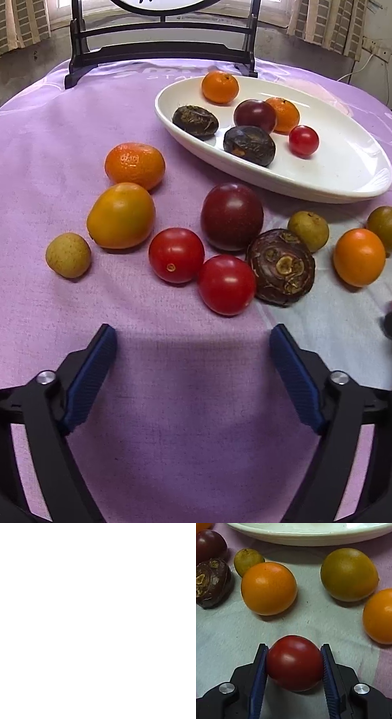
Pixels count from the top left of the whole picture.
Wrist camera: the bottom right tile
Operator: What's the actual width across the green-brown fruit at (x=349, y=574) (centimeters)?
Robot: 3.8 cm
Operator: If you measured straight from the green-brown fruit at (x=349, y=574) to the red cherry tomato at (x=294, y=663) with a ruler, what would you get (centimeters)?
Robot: 6.6 cm
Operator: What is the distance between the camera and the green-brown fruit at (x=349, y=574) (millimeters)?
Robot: 129 mm
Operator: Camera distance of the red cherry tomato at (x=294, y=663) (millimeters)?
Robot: 101 mm
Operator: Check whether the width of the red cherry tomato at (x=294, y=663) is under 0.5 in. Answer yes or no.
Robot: no
